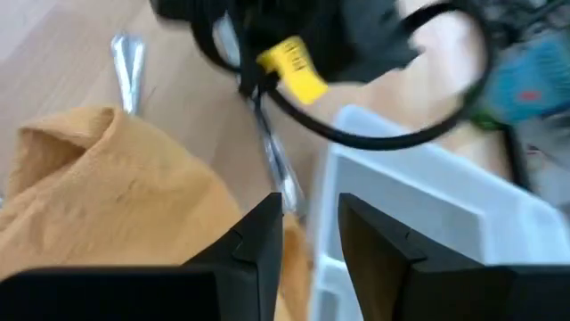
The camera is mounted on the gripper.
Do we move right or left to line up with the slim shiny silver utensil handle @ (127,45)? Left
Does the hand have to go higher or lower in its camera image to point at the slim shiny silver utensil handle @ (127,45)? Up
